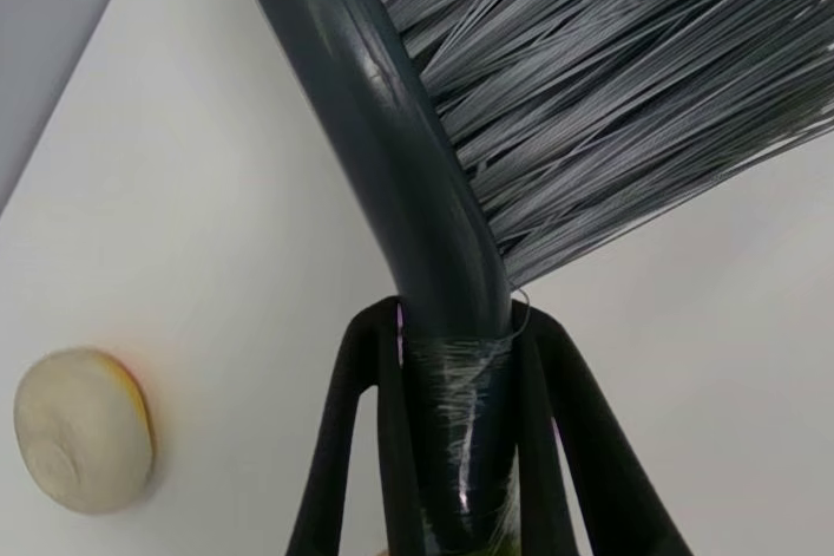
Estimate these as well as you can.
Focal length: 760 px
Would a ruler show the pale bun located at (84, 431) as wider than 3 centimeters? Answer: Yes.
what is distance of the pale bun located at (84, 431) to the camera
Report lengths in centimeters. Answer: The camera is 29.8 centimeters from the pale bun located at (84, 431).
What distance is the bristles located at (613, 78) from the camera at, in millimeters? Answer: The depth is 106 millimeters.
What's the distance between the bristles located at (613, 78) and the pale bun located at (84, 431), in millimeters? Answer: Best guess: 255 millimeters.
